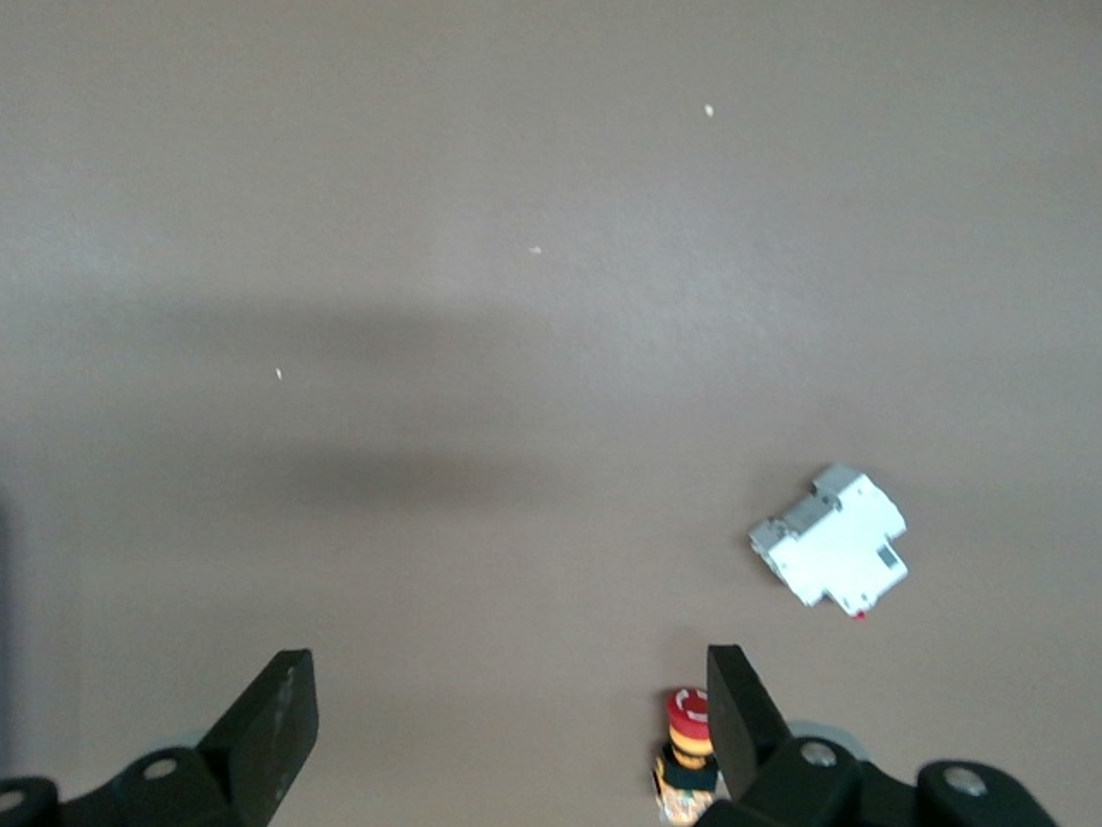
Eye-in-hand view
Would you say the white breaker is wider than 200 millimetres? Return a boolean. False
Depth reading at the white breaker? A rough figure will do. Approx. 388 millimetres
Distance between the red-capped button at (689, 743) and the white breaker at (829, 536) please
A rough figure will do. Approx. 153 millimetres
